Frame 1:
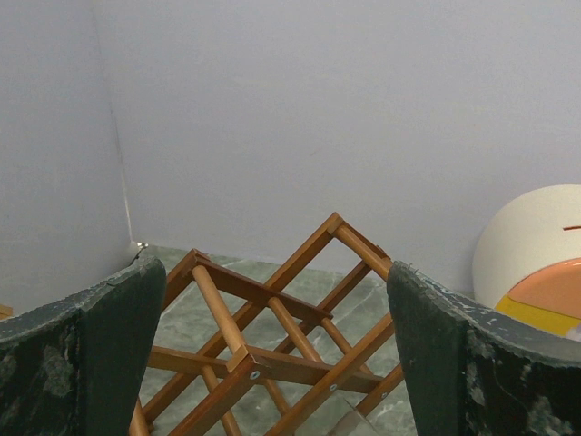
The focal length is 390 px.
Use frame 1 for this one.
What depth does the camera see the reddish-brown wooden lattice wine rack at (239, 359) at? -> 0.268 m
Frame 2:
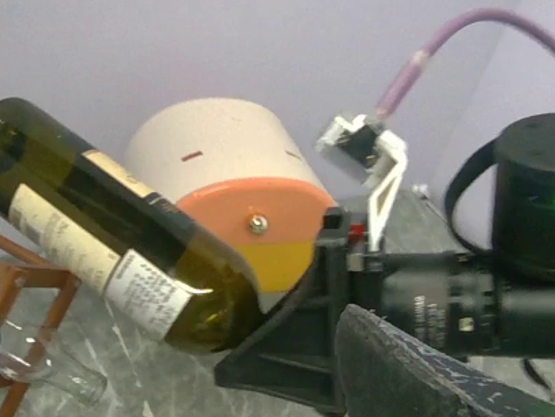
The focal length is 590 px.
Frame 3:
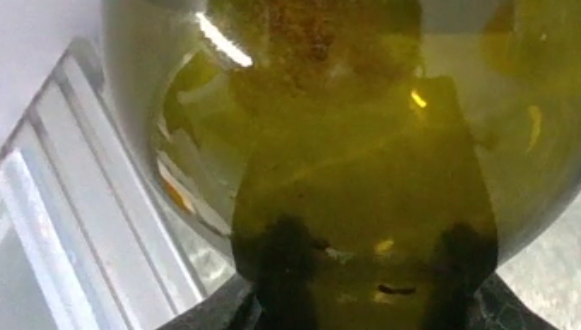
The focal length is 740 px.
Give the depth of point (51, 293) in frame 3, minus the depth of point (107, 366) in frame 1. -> 0.297 m
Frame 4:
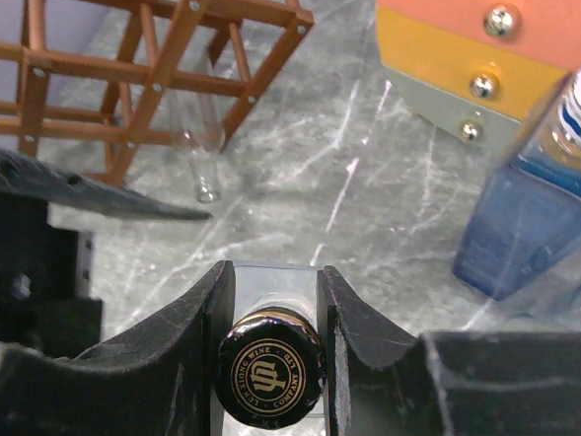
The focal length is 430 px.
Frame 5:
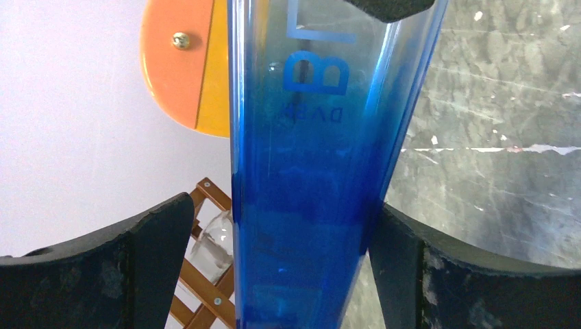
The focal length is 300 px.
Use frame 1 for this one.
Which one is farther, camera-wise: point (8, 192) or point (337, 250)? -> Point (337, 250)
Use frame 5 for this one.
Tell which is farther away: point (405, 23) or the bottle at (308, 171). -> The bottle at (308, 171)
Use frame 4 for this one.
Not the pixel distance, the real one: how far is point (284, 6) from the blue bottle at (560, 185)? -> 0.298 m
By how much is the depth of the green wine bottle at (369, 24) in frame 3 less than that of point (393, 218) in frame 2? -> 0.940 m
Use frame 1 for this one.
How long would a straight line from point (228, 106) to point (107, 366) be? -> 0.517 m
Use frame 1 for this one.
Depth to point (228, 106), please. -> 0.574 m
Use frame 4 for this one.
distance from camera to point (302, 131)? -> 0.551 m
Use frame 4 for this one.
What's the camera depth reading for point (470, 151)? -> 0.485 m
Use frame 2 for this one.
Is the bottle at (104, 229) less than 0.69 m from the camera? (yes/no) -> Yes
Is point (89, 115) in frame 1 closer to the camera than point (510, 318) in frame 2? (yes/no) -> No
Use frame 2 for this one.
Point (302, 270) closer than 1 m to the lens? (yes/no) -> Yes
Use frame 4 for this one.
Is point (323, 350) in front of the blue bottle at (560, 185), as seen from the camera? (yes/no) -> Yes
